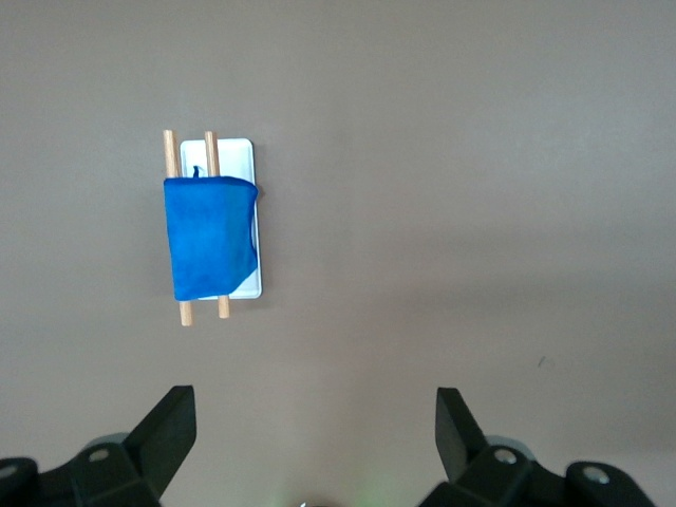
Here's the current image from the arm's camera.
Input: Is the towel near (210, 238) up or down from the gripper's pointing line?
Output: up
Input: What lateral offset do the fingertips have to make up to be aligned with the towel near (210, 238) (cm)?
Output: 15.6 cm left
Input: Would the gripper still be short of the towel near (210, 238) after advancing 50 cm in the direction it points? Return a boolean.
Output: false
